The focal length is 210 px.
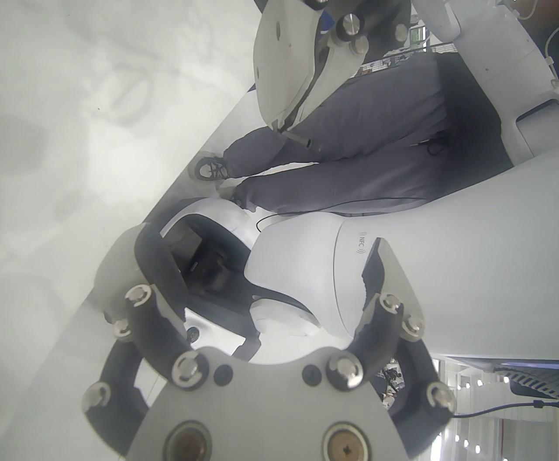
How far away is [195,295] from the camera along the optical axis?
747 mm

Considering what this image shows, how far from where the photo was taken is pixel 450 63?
1.489ft

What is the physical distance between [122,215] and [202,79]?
0.699 feet

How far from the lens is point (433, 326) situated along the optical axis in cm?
24.2

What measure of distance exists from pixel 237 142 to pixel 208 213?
0.457 metres

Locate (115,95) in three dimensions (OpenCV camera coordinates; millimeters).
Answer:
(-151, -131, 191)

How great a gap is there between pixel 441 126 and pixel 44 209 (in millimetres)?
758

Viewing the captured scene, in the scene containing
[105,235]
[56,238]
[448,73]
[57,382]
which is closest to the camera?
[56,238]

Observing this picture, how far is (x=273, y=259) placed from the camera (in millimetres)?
388

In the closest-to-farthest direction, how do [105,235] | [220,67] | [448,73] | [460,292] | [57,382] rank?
[105,235] < [460,292] < [220,67] < [448,73] < [57,382]

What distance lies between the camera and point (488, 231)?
22.1 cm

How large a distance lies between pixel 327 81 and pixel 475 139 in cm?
52.7

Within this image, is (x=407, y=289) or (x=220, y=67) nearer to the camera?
(x=407, y=289)

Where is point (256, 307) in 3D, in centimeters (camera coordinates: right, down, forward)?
(-3.2, 15.9, 43.2)

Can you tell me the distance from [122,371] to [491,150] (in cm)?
60.5

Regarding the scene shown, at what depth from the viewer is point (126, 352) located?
2.81 inches

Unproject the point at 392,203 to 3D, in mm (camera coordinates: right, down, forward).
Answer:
(385, -86, 654)

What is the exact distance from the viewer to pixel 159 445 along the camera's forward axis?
0.044m

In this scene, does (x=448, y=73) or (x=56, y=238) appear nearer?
(x=56, y=238)

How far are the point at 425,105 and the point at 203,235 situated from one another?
0.795 m

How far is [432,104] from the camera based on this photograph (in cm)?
50.4

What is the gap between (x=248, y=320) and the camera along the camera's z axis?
0.833m
